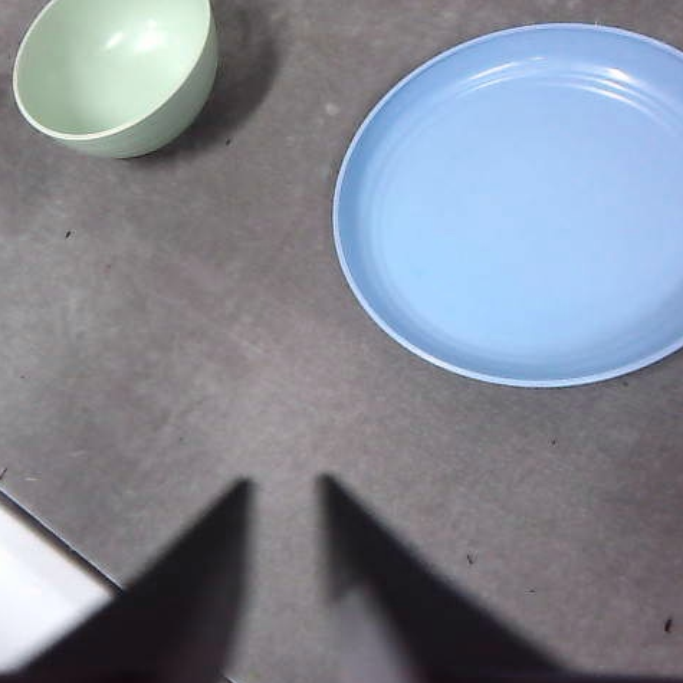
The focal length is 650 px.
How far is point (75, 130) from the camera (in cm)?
41.6
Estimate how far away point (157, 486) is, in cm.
35.4
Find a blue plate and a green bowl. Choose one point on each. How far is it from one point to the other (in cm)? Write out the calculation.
Blue plate: at (538, 200), depth ≈ 34.2 cm
Green bowl: at (117, 71), depth ≈ 44.9 cm
Difference across the image ≈ 27.3 cm
Depth difference = 44.9 − 34.2 = 10.7 cm
Straight-line distance = √(difference across the image² + depth difference²) = √(27.3² + 10.7²) = 29.3 cm
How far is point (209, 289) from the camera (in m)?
0.39
